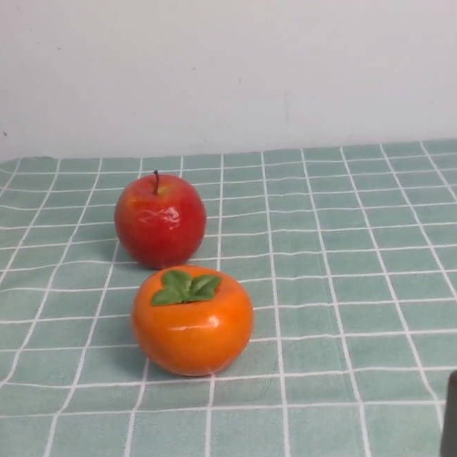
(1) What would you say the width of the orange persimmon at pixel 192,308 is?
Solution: 0.082 m
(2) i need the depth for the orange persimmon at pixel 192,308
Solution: 0.414 m
